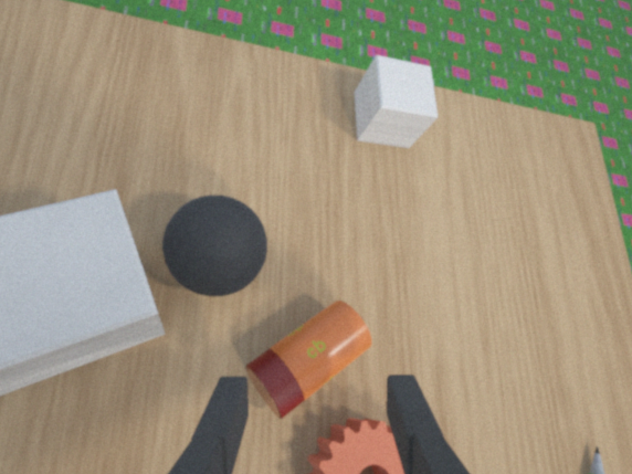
the cube at (395,102) camera distance: 216 mm
Euclidean the gear at (350,461)–the cube at (395,102): 170 mm
camera-to-ball at (214,245) distance: 156 mm
